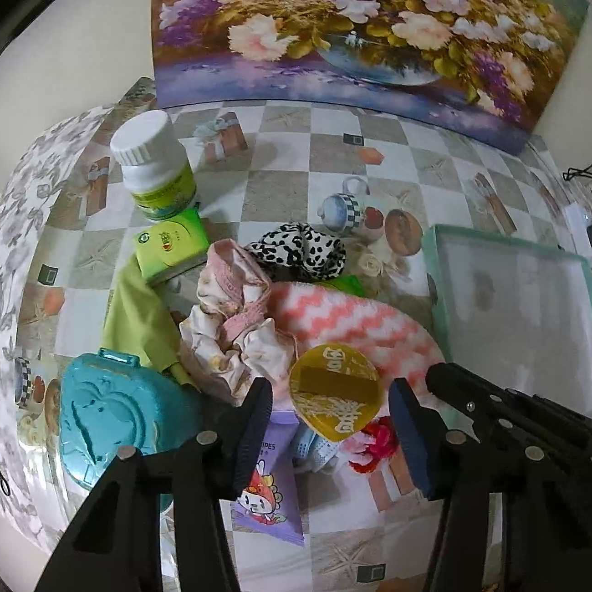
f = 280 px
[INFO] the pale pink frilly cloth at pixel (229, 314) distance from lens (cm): 16.1
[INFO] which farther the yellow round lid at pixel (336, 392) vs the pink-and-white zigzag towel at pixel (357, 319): pink-and-white zigzag towel
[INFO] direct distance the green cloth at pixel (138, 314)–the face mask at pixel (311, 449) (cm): 15.9
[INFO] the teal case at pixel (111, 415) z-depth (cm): 10.1
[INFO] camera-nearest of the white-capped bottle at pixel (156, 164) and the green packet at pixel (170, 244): white-capped bottle
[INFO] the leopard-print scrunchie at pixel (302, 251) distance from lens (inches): 7.5
